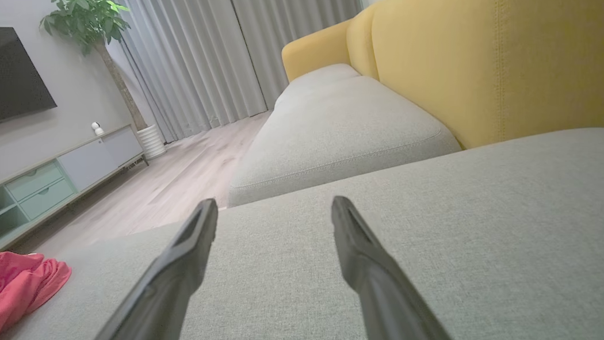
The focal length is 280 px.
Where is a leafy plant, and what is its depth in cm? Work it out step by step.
Position in the image: (85, 6)
Edge pixels: (46, 31), (117, 1)
Apparent size = √((117 - 46)² + (31 - 1)²) = 77 px
Actual size ≈ 77.5 cm
Depth = focal length · actual size / apparent size = 280 · 77.5 / 77 = 281.8 cm
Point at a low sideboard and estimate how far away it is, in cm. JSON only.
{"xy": [34, 184], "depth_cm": 197.7}
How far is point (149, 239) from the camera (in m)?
0.50
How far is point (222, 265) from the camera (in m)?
0.34
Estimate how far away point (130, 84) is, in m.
3.73
